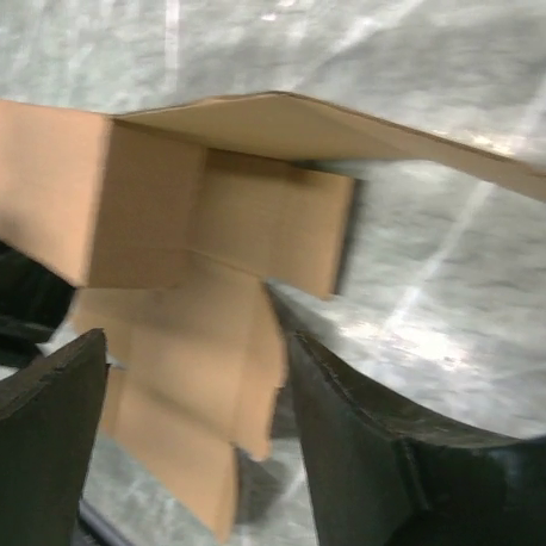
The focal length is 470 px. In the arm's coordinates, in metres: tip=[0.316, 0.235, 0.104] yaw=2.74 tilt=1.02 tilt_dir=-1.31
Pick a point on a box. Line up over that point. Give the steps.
Box: pixel (197, 345)
Spot straight below the gripper: (345, 305)
Offset right in the image ≈ -0.095 m
Offset up in the image ≈ -0.036 m
Image right, in the arm's axes = (cos(yaw), sin(yaw)) = (cos(2.74), sin(2.74)) = (-0.920, 0.391)
Image up, in the arm's axes = (-sin(yaw), cos(yaw)) = (-0.391, -0.920)
Move = offset right · image right + offset up · image up = -0.095 · (-0.920, 0.391) + (-0.036) · (-0.391, -0.920) = (0.101, -0.004) m
Target = tip + move = (0.316, 0.235) + (0.101, -0.004) = (0.417, 0.231) m
Distance to move = √(0.101² + (-0.004)²) = 0.101 m
Lined up before moving (within 0.02 m)? 0.101 ≥ 0.02, so no
